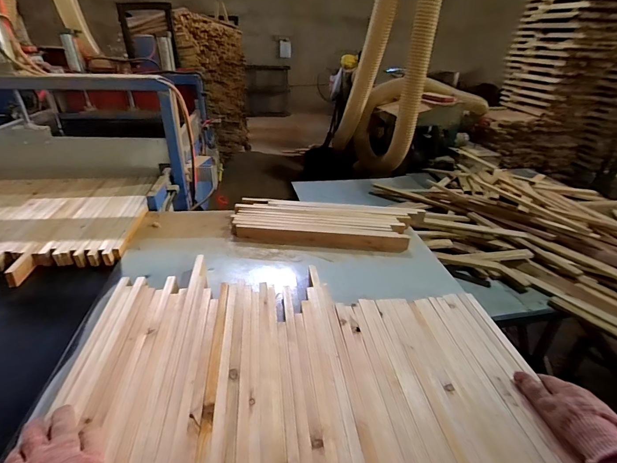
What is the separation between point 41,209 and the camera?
97.2 centimetres

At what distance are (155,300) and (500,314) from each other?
3.854 ft

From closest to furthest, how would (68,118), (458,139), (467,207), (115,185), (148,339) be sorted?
1. (148,339)
2. (115,185)
3. (467,207)
4. (68,118)
5. (458,139)

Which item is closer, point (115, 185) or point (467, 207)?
point (115, 185)

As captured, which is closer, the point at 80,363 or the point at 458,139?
the point at 80,363

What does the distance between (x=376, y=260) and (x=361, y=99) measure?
1.607 meters

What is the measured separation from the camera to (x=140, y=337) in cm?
56.6

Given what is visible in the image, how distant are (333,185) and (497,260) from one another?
1048 millimetres

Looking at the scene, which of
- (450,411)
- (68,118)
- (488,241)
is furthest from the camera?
(68,118)

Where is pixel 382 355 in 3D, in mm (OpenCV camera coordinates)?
(128, 218, 565)

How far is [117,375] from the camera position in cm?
49.9

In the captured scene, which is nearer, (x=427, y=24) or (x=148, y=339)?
(x=148, y=339)

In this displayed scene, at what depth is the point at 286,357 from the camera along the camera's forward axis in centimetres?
54.9

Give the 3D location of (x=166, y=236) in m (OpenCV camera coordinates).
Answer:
(-0.409, 0.015, 0.907)

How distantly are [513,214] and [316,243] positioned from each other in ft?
3.722

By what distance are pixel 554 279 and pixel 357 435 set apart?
4.041 feet

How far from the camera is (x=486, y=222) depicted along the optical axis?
1.564m

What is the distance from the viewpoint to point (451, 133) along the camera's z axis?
2.372 m

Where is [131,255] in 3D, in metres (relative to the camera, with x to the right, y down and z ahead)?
(-0.464, 0.062, 0.824)

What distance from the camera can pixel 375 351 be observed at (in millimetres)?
574

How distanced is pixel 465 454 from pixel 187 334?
468 millimetres

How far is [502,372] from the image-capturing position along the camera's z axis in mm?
552

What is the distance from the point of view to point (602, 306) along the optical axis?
1186 millimetres
